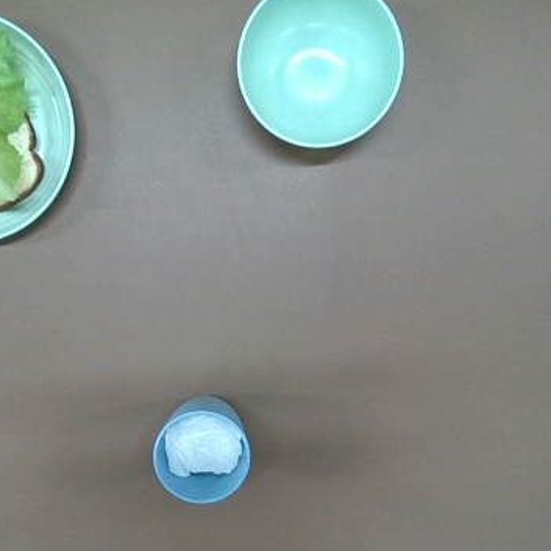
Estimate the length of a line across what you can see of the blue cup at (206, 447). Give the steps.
True span ≈ 8.6 cm
Opposite edges: (167, 488), (238, 416)
Span in pixels = √((238 − 167)² + (488 − 416)²) = 101 px
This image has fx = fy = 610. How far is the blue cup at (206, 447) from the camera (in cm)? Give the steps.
Depth = focal length × true span / span in pixels = 610 × 8.6 / 101 = 51.9 cm
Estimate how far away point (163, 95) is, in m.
0.544
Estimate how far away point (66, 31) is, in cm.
53.6
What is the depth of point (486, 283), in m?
0.568
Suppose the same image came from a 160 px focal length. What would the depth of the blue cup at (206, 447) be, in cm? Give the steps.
Depth = focal length × true span / span in pixels = 160 × 8.6 / 101 = 13.6 cm
